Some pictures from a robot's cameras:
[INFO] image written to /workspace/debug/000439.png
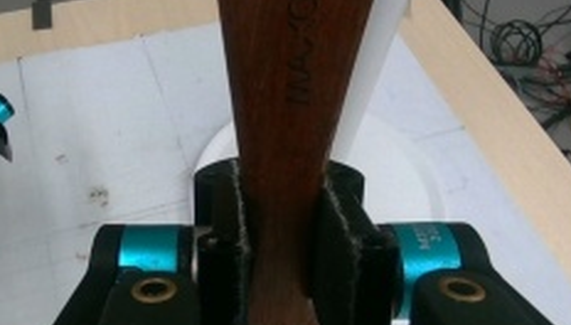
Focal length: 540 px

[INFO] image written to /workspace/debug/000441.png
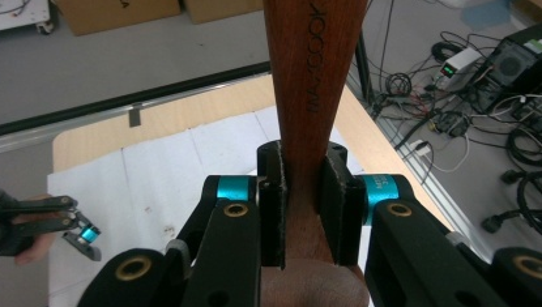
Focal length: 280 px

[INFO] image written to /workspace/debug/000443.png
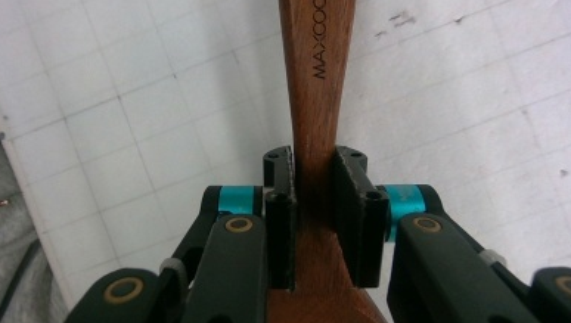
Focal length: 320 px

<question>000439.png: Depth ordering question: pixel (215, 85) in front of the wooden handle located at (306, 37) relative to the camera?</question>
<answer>No</answer>
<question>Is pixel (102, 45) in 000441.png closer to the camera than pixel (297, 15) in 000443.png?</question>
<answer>No</answer>
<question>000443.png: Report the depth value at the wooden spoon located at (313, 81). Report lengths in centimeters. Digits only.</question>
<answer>8.1</answer>
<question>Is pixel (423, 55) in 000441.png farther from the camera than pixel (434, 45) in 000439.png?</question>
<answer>Yes</answer>
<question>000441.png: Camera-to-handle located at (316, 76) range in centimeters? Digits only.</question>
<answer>7.2</answer>
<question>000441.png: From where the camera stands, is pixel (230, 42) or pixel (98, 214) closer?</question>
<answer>pixel (98, 214)</answer>
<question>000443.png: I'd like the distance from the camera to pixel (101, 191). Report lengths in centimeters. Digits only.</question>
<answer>12.3</answer>
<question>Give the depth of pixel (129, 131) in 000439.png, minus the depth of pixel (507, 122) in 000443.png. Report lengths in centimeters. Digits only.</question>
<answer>34.5</answer>
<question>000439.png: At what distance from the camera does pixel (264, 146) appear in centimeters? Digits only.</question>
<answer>8.6</answer>
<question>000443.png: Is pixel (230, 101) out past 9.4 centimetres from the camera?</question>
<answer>Yes</answer>
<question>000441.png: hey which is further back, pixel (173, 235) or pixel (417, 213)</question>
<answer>pixel (173, 235)</answer>
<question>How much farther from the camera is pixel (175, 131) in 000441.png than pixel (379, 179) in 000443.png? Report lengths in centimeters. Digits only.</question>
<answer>42.5</answer>
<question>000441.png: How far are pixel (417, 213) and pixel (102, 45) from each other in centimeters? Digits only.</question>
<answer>187.6</answer>
